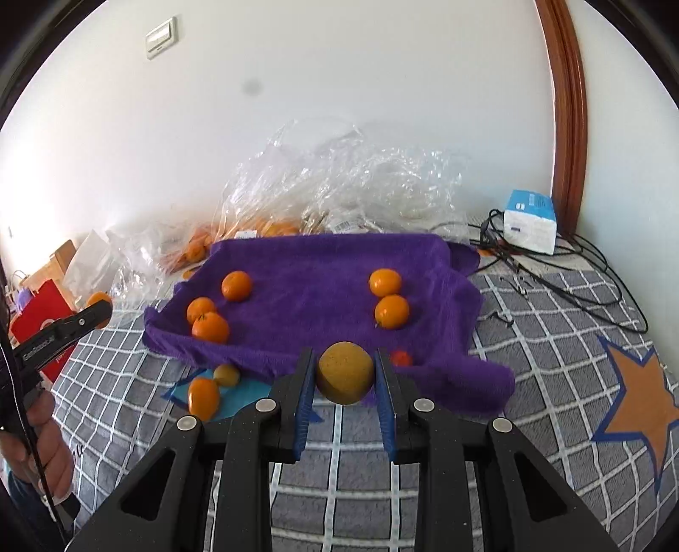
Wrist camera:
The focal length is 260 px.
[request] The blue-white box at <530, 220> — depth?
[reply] 30.3 centimetres
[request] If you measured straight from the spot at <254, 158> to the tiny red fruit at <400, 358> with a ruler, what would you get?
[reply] 35.8 centimetres
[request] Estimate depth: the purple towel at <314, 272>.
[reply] 34.4 centimetres
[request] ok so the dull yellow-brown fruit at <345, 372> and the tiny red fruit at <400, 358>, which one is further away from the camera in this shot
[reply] The tiny red fruit
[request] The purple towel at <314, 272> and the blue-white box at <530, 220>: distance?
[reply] 32.4 centimetres
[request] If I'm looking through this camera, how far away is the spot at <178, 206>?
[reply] 49.8 centimetres
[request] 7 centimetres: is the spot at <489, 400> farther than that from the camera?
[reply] Yep
